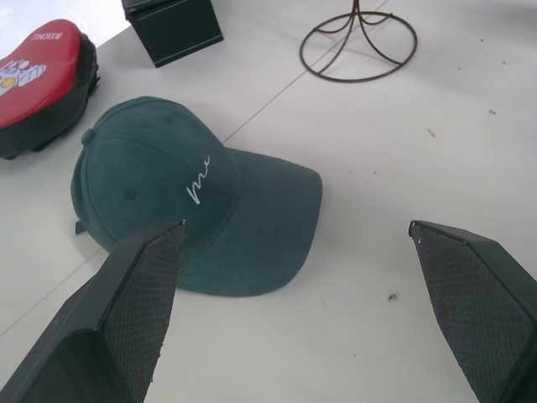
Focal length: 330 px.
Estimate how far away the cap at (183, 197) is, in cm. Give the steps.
Real size ≈ 22.5 cm
Endpoints: (82, 147), (305, 258)
Size in pixels = √((305 − 82)² + (258 − 147)²) = 249 px
Depth = focal length × real size ÷ size in pixels = 330 × 22.5 ÷ 249 = 29.8 cm
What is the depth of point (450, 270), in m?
0.083
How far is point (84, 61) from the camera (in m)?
0.495
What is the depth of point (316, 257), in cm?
30.4
